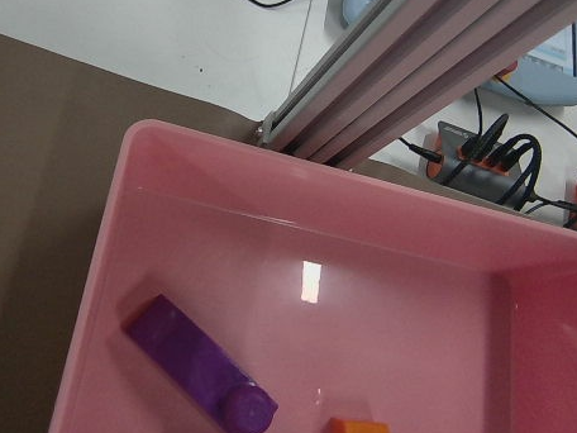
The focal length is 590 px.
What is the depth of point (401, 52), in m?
0.300
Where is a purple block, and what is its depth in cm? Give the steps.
Location: (162, 331)
Opposite edges: (184, 390), (223, 351)
Size in the image = sqrt((223 - 184)^2 + (390 - 351)^2) = 55 px
True size: about 3.3 cm
Distance from the camera = focal length * true size / size in the image = 590 * 3.3 / 55 = 35.4 cm
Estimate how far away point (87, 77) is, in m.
0.423
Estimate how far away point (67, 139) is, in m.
0.406
